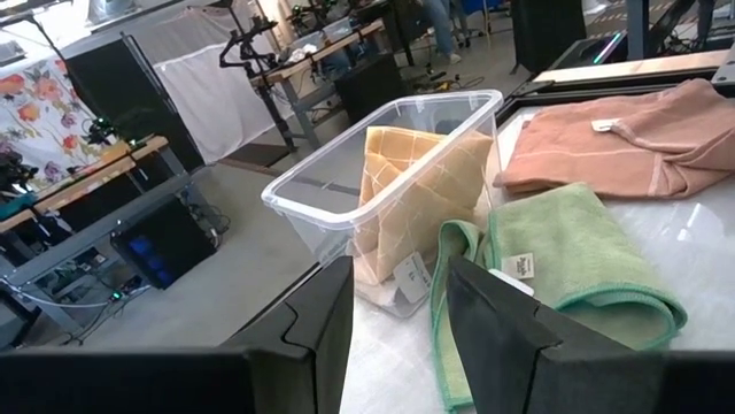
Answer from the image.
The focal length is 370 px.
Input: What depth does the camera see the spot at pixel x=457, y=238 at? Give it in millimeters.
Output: It's roughly 389mm from the lens.
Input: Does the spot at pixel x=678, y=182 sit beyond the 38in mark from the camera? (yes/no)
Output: no
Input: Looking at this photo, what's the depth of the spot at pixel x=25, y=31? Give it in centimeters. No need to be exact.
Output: I'd say 359cm.
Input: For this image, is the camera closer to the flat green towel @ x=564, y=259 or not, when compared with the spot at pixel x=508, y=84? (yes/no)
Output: yes
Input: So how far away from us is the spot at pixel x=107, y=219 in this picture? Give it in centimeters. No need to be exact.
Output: Somewhere near 260cm.
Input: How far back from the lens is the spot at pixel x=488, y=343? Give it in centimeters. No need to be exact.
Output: That's 8cm.
